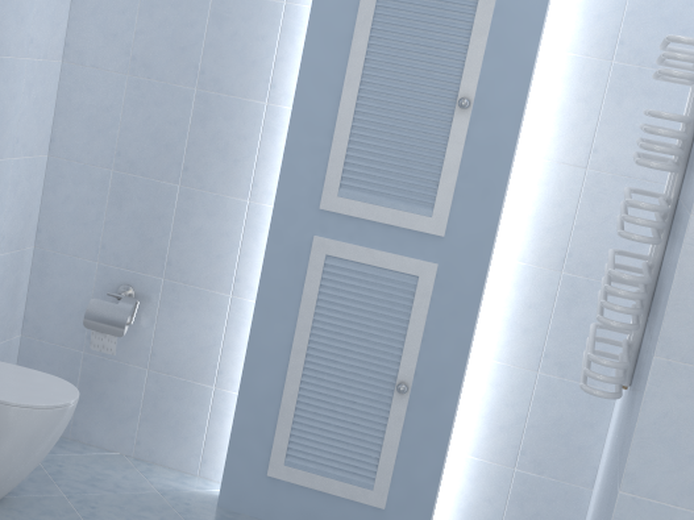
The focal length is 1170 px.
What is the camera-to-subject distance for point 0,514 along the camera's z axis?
11.4ft

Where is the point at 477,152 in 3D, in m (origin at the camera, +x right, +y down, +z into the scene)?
(0.39, -0.32, 3.55)

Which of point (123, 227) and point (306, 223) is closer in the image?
point (306, 223)

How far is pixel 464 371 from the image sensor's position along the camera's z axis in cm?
364

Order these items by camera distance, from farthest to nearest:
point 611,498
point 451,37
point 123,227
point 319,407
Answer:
point 123,227, point 319,407, point 451,37, point 611,498

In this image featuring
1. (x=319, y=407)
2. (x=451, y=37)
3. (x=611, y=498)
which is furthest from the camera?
(x=319, y=407)

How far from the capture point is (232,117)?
3.91m

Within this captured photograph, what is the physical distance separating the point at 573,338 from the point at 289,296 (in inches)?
35.9

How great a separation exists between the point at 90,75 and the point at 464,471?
6.08 ft

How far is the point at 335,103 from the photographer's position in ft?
11.9

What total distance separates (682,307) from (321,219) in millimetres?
1314

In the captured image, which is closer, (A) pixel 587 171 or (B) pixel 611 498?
(B) pixel 611 498

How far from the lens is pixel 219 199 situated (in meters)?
3.95

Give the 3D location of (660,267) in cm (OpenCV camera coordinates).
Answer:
(83, 2, 318)

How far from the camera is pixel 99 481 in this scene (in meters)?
3.88

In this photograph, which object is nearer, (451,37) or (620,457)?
(620,457)

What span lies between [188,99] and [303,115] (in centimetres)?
50

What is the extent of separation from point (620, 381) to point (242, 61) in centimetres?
168

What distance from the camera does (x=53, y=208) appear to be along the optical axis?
161 inches

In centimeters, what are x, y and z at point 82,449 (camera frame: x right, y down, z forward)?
(-95, 68, 412)

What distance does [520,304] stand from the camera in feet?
12.4

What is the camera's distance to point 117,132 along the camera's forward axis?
13.1 feet

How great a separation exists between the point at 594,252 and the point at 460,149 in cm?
55
